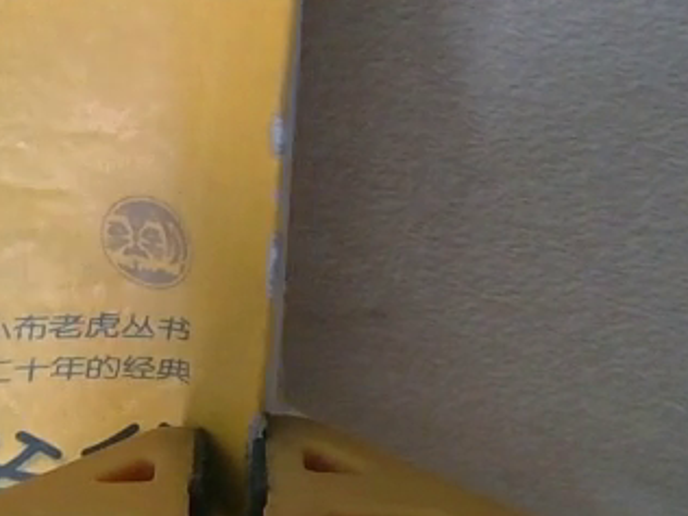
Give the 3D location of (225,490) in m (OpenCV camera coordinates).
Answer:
(-0.013, 0.024, 0.092)

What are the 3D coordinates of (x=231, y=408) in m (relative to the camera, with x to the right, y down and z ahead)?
(-0.012, 0.015, 0.090)

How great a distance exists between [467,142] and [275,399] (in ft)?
0.131

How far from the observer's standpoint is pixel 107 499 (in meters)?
0.074

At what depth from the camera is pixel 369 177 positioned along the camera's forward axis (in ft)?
0.297

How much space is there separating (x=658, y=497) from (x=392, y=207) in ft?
0.125

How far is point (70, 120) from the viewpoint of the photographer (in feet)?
0.269

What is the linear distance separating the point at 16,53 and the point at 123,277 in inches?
0.99

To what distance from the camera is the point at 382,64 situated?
0.085 m

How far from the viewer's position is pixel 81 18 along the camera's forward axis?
3.13 inches

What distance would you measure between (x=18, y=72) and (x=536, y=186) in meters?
0.051

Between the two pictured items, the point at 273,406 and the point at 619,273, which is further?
the point at 273,406

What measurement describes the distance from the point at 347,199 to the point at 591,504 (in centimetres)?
4.0

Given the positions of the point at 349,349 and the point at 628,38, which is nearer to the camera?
the point at 628,38

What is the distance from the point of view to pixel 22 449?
9.2cm

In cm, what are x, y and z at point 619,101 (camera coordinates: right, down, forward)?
(2.4, -1.4, 7.8)

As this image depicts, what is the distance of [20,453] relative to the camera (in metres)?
0.093

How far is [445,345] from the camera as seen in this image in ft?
0.310

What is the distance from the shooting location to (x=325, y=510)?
7.5cm

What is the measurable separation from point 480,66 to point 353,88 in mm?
13
